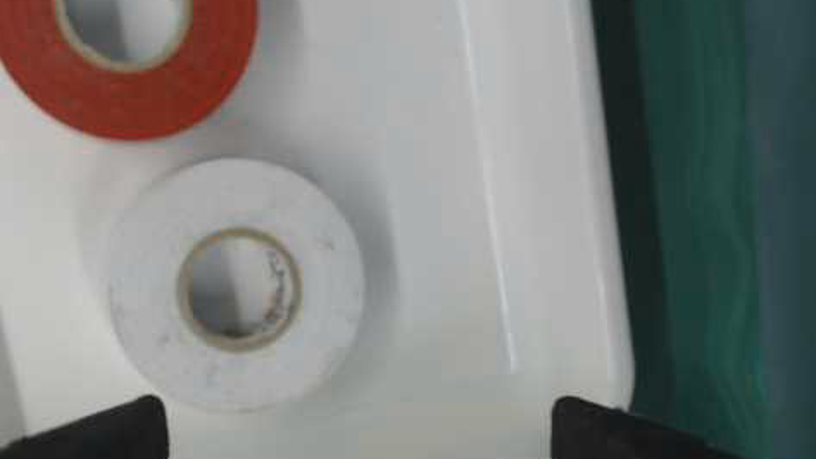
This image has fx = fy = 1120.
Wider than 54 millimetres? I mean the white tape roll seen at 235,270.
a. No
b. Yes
b.
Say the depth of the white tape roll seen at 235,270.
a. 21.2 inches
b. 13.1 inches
b.
